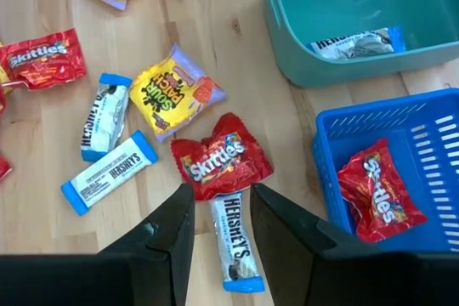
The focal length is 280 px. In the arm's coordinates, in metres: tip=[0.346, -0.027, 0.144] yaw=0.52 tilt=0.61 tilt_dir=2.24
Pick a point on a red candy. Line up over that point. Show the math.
Red candy: pixel (378, 195)
Spot straight below the gripper: (231, 211)
Offset right in the image ~ 0.126 m
Offset up in the image ~ 0.013 m
Image right, in the arm's axes = (cos(yaw), sin(yaw)) = (cos(0.52), sin(0.52)) = (0.868, 0.497)
Image up, in the arm's axes = (-sin(yaw), cos(yaw)) = (-0.497, 0.868)
Move = offset right * image right + offset up * image up = 0.126 * (0.868, 0.497) + 0.013 * (-0.497, 0.868) = (0.103, 0.074) m
Target = tip + move = (0.346, -0.027) + (0.103, 0.074) = (0.449, 0.047) m
Length of the move = sqrt(0.103**2 + 0.074**2) = 0.127 m
Lined up already (within 0.02 m)? 0.127 >= 0.02, so no
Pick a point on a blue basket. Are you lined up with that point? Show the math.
Blue basket: pixel (331, 127)
Spot straight below the gripper: (231, 211)
Offset right in the image ~ 0.084 m
Offset up in the image ~ 0.067 m
Image right, in the arm's axes = (cos(yaw), sin(yaw)) = (cos(0.52), sin(0.52)) = (0.868, 0.497)
Image up, in the arm's axes = (-sin(yaw), cos(yaw)) = (-0.497, 0.868)
Move = offset right * image right + offset up * image up = 0.084 * (0.868, 0.497) + 0.067 * (-0.497, 0.868) = (0.040, 0.100) m
Target = tip + move = (0.346, -0.027) + (0.040, 0.100) = (0.386, 0.073) m
Length of the move = sqrt(0.040**2 + 0.100**2) = 0.108 m
Lined up (within 0.02 m)? 0.108 >= 0.02, so no
